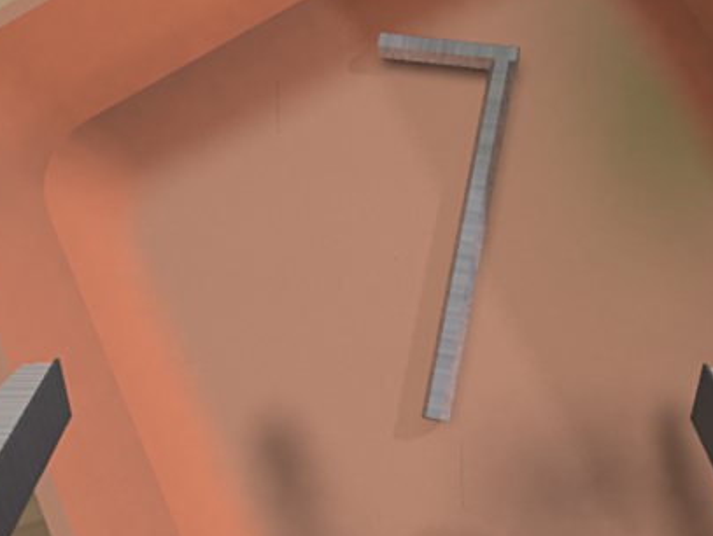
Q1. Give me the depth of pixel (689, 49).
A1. Roughly 16.9 centimetres.

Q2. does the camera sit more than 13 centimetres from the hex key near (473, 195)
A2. Yes.

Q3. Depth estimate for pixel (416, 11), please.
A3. Roughly 18.5 centimetres.

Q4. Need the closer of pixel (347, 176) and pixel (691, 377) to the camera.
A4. Pixel (691, 377).

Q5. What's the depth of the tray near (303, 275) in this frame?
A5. Roughly 17.7 centimetres.

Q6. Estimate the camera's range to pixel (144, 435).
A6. Roughly 17.7 centimetres.

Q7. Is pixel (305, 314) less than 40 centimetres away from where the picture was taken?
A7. Yes.

